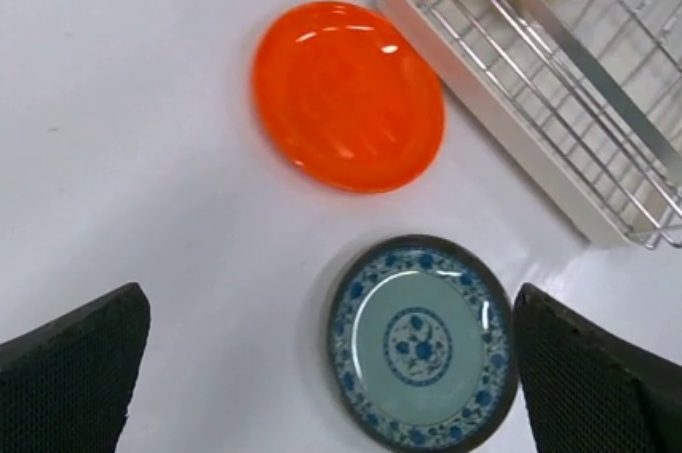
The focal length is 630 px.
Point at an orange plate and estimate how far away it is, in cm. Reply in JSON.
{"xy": [348, 102], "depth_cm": 45.9}
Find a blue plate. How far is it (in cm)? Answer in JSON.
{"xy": [420, 353], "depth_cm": 43.0}
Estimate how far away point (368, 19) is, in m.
0.48
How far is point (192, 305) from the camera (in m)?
0.38
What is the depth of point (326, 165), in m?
0.43
